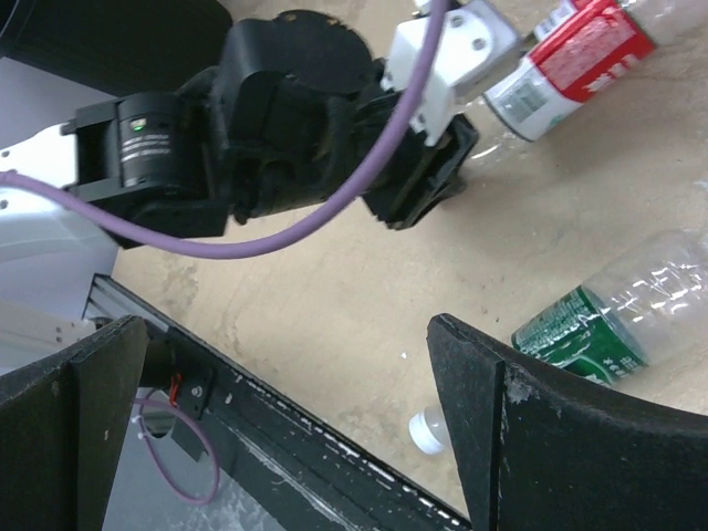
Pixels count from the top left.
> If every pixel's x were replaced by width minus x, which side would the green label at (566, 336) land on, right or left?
Left.
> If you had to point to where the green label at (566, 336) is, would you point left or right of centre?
Right.
